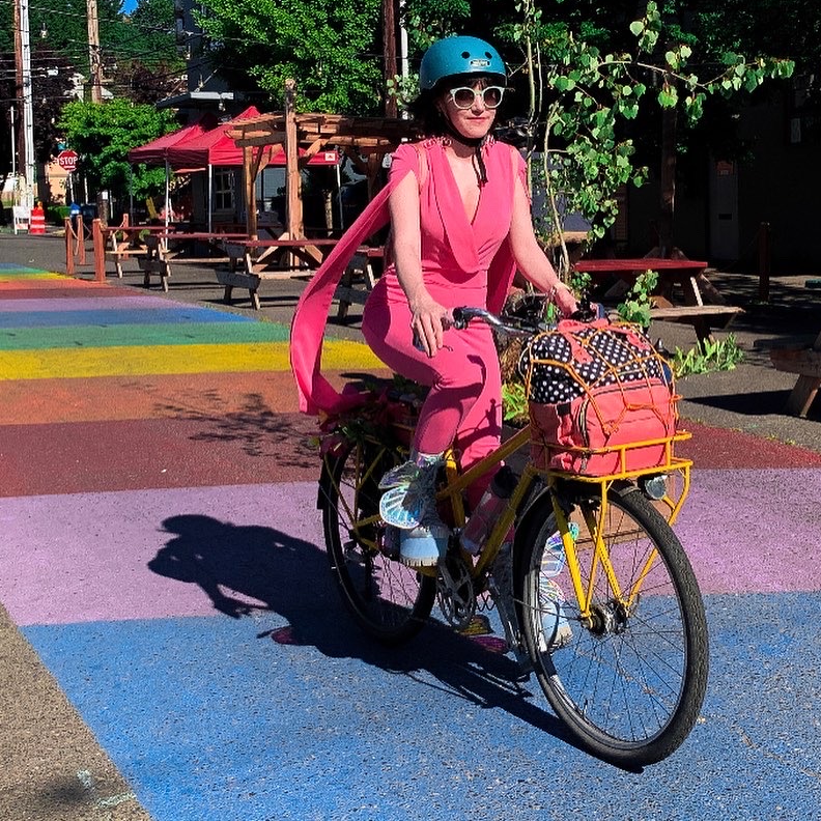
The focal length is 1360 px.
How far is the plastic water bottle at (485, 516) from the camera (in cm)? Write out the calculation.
Edge pixels: (511, 468), (464, 550)
Real size ≈ 27.4 cm
Size in the image = √((511 − 464)² + (550 − 468)²) = 95 px
Distance = focal length × real size / size in the image = 1360 × 27.4 / 95 = 392.3 cm
